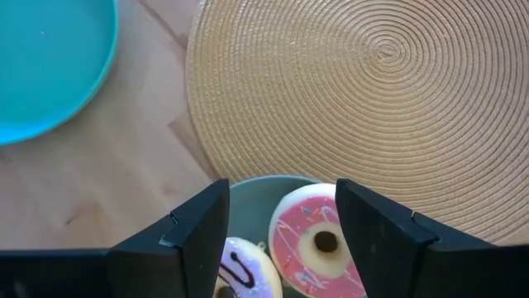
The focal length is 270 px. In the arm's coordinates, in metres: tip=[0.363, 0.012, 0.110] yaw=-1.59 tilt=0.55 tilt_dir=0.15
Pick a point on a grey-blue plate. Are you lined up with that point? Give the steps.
Grey-blue plate: at (257, 194)
Where the gripper would land: (291, 196)
Offset right in the picture: about -0.026 m
Offset up in the picture: about 0.002 m
Picture right, in the arm's axes = (cos(yaw), sin(yaw)) = (cos(-1.59), sin(-1.59)) = (-0.019, -1.000)
Picture up, in the arm's axes = (-sin(yaw), cos(yaw)) = (1.000, -0.019)
Move = offset right * picture right + offset up * picture up = -0.026 * (-0.019, -1.000) + 0.002 * (1.000, -0.019) = (0.002, 0.026) m
Goal = tip + move = (0.363, 0.012) + (0.002, 0.026) = (0.365, 0.038) m
Length of the move = sqrt(0.002^2 + 0.026^2) = 0.026 m
Lined up (within 0.02 m)? 0.026 >= 0.02, so no
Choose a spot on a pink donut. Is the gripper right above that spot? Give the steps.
Pink donut: at (318, 241)
Where the gripper would land: (291, 196)
Offset right in the picture: about 0.019 m
Offset up in the picture: about -0.031 m
Picture right, in the arm's axes = (cos(yaw), sin(yaw)) = (cos(-1.59), sin(-1.59)) = (-0.019, -1.000)
Picture up, in the arm's axes = (-sin(yaw), cos(yaw)) = (1.000, -0.019)
Move = offset right * picture right + offset up * picture up = 0.019 * (-0.019, -1.000) + (-0.031) * (1.000, -0.019) = (-0.031, -0.018) m
Goal = tip + move = (0.363, 0.012) + (-0.031, -0.018) = (0.332, -0.006) m
Length of the move = sqrt((-0.031)^2 + (-0.018)^2) = 0.036 m
Lined up (within 0.02 m)? 0.036 >= 0.02, so no
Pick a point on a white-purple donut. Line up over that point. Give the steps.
White-purple donut: at (240, 273)
Where the gripper would land: (291, 196)
Offset right in the picture: about -0.034 m
Offset up in the picture: about -0.051 m
Picture right, in the arm's axes = (cos(yaw), sin(yaw)) = (cos(-1.59), sin(-1.59)) = (-0.019, -1.000)
Picture up, in the arm's axes = (-sin(yaw), cos(yaw)) = (1.000, -0.019)
Move = offset right * picture right + offset up * picture up = -0.034 * (-0.019, -1.000) + (-0.051) * (1.000, -0.019) = (-0.050, 0.035) m
Goal = tip + move = (0.363, 0.012) + (-0.050, 0.035) = (0.313, 0.047) m
Length of the move = sqrt((-0.050)^2 + 0.035^2) = 0.061 m
Lined up to begin with (within 0.02 m)? 0.061 >= 0.02, so no
